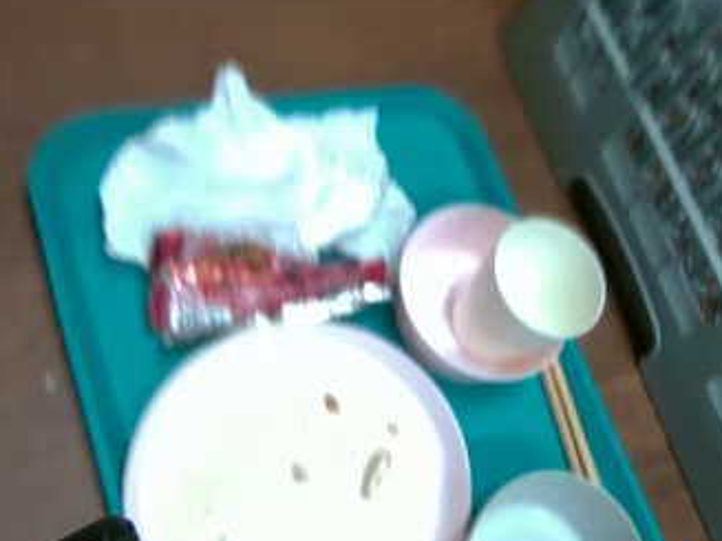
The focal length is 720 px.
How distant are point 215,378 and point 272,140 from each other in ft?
0.528

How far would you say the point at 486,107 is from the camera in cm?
57.6

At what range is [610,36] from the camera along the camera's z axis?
501 millimetres

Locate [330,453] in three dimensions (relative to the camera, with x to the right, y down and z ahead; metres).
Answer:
(-0.016, 0.106, 0.418)

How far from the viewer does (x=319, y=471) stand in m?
0.412

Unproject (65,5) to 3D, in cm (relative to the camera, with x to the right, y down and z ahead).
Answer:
(-18.7, -17.0, 51.0)

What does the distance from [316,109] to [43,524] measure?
0.303 metres

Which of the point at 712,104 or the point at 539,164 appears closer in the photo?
the point at 539,164

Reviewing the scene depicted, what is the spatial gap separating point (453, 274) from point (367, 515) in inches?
6.07

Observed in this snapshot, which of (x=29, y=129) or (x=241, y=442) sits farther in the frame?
(x=29, y=129)

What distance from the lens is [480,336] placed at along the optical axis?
42.5 centimetres

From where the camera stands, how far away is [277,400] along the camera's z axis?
423 mm

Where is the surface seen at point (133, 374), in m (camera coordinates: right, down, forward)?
(-0.121, 0.057, 0.418)

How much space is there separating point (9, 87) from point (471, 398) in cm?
33.8

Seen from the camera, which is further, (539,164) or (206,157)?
(539,164)

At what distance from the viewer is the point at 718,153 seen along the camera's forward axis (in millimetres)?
604

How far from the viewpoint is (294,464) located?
0.410 metres

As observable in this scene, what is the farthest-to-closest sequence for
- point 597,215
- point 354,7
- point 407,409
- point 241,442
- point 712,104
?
point 712,104
point 354,7
point 597,215
point 407,409
point 241,442

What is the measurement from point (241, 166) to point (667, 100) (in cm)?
39.0

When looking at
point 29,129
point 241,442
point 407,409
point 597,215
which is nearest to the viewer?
point 241,442

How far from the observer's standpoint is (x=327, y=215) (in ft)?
1.498

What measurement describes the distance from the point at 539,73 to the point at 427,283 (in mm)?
233

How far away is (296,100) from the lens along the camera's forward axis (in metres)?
0.511
